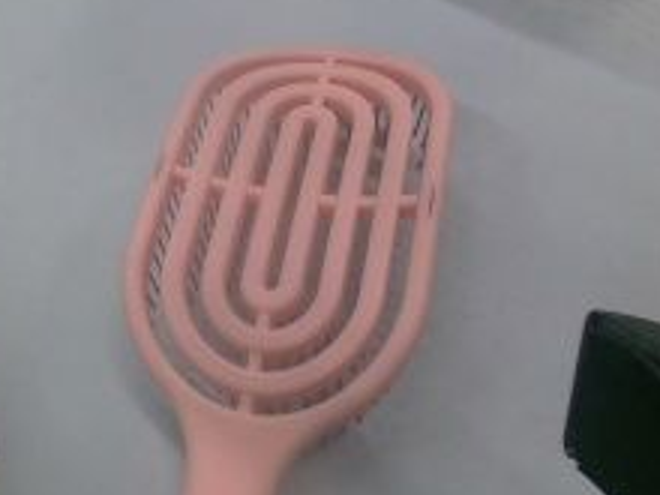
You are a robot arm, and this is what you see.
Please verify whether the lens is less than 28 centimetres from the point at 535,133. Yes.
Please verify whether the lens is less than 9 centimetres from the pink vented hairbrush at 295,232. No.
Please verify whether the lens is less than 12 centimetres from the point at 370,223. No.
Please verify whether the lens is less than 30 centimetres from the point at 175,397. Yes.
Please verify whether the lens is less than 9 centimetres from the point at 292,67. No.
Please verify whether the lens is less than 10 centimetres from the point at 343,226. No.
